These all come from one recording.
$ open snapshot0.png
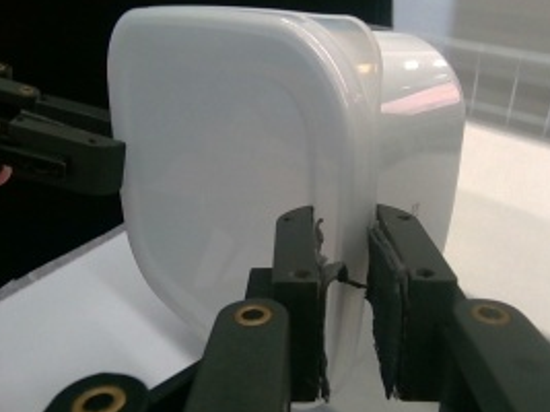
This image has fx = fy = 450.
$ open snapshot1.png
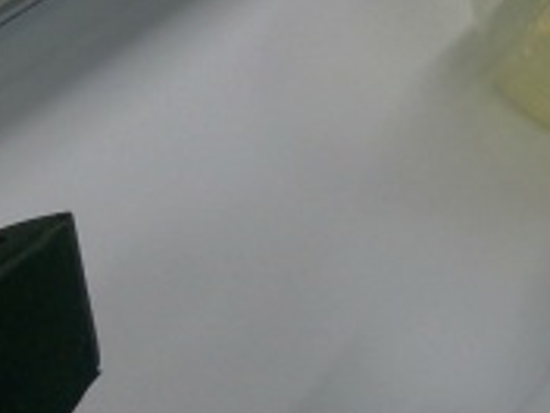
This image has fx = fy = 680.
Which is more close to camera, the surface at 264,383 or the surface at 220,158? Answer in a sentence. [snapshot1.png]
Looking at the surface at 264,383 and the surface at 220,158, the camera sits closer to the surface at 264,383.
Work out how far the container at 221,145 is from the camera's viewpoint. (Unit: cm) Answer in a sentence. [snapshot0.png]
The distance between the lens and the container at 221,145 is 15.8 cm.
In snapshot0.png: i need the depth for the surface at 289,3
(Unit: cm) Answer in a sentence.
Looking through the camera, the surface at 289,3 is about 140.1 cm away.
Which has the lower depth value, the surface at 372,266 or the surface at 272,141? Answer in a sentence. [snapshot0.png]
Measured from the camera, the closer of the surface at 372,266 and the surface at 272,141 is the surface at 372,266.
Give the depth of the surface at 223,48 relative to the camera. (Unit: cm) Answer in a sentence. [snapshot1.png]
The surface at 223,48 sits 21.0 cm from the camera.
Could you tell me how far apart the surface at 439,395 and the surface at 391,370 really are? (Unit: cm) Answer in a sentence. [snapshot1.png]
The Euclidean distance from the surface at 439,395 to the surface at 391,370 measures 1.1 cm.
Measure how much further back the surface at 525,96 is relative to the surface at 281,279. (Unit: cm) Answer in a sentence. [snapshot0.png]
The front-to-back separation from the surface at 281,279 back to the surface at 525,96 is 144.1 cm.
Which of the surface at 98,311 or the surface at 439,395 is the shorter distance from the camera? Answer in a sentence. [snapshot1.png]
Comparing the surface at 98,311 and the surface at 439,395, the smaller distance from the camera belongs to the surface at 439,395.
